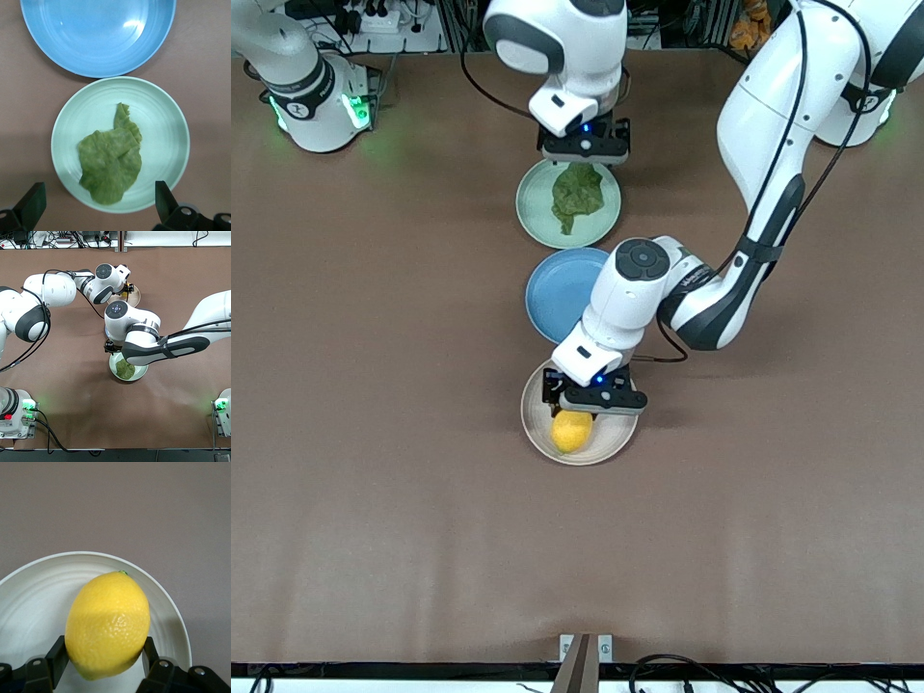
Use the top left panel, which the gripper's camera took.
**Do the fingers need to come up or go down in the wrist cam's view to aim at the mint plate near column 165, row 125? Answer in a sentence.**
Camera frame says up.

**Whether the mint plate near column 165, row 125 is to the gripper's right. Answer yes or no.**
yes

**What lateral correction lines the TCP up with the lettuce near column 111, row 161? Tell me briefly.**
Roughly 0.9 cm right for the lettuce near column 111, row 161.

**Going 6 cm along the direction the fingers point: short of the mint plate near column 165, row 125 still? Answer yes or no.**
yes

